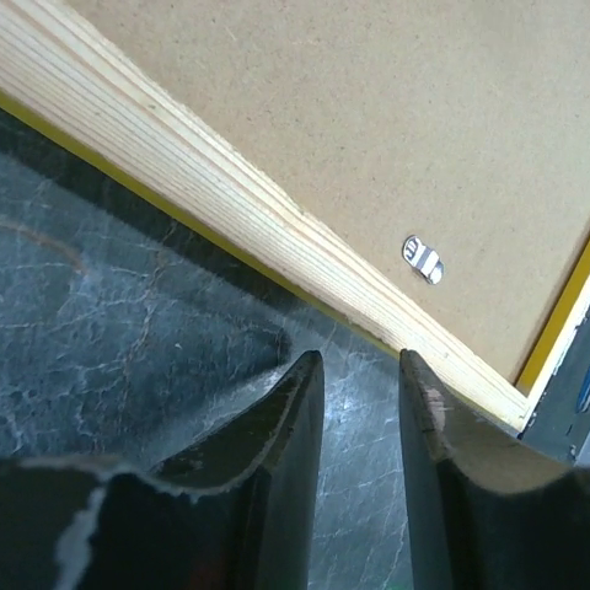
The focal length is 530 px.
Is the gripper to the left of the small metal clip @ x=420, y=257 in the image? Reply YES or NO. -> YES
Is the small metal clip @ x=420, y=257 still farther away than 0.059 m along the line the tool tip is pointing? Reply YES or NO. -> NO
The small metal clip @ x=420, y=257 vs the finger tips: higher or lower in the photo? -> higher
